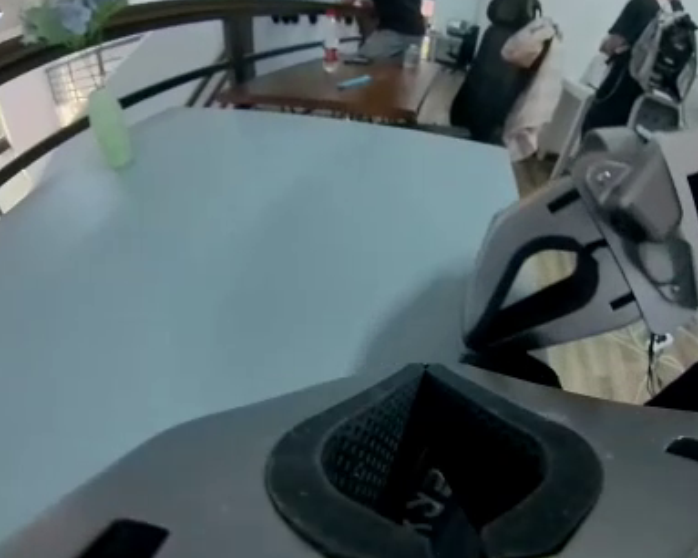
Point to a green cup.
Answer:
[112, 132]

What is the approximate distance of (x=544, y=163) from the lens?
5.861 ft

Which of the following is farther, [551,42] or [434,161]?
[551,42]

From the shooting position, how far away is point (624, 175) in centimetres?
6.9

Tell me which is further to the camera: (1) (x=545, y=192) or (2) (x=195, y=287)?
(2) (x=195, y=287)

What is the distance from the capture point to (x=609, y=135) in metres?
0.089

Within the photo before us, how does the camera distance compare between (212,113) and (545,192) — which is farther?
(212,113)

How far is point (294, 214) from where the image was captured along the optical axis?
28.3 centimetres

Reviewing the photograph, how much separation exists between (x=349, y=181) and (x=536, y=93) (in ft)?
2.640

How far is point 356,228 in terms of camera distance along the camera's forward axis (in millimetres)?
265

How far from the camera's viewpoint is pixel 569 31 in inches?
46.69

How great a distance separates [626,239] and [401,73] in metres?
1.096

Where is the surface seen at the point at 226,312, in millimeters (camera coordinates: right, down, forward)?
(-93, 27, 213)

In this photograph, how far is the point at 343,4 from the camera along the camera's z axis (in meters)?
1.154

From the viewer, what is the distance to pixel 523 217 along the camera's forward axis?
0.371 feet

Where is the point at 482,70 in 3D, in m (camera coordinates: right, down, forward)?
(0.492, -0.822, 0.801)

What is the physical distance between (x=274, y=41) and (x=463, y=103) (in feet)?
13.560

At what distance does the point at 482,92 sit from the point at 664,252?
1.102 metres
